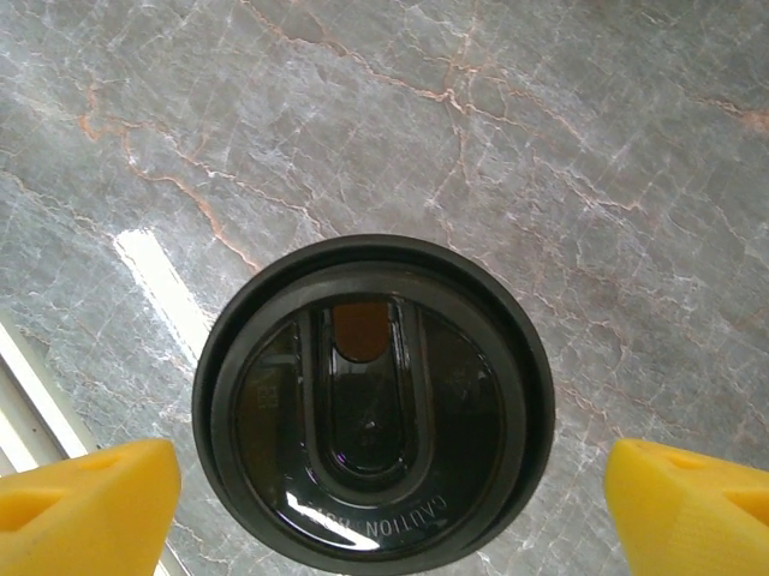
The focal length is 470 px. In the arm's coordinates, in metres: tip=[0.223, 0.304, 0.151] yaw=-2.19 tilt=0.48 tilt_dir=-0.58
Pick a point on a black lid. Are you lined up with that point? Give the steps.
Black lid: pixel (373, 396)
Spot straight below the gripper: (392, 427)
Offset right in the picture ≈ -0.004 m
Offset up in the picture ≈ 0.008 m
Picture right, in the arm's axes = (cos(yaw), sin(yaw)) = (cos(-2.19), sin(-2.19)) = (-0.580, -0.814)
Picture up, in the arm's axes = (-sin(yaw), cos(yaw)) = (0.814, -0.580)
Move = offset right × picture right + offset up × picture up = -0.004 × (-0.580, -0.814) + 0.008 × (0.814, -0.580) = (0.009, -0.001) m
Goal = tip + move = (0.223, 0.304) + (0.009, -0.001) = (0.232, 0.303) m
Length of the move = √(0.009² + (-0.001)²) = 0.009 m
Lined up (within 0.02 m)? 0.009 < 0.02, so yes
